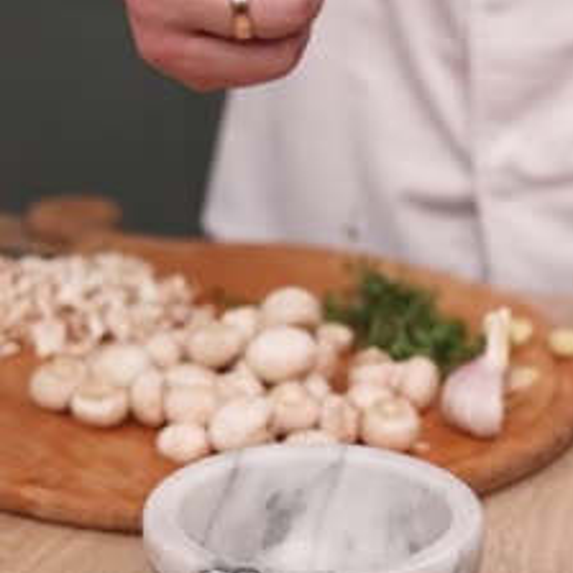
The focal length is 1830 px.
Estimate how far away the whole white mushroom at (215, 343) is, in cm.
103.4
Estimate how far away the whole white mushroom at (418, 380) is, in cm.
101.4
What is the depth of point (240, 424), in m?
0.934
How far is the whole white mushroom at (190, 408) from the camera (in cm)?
95.8
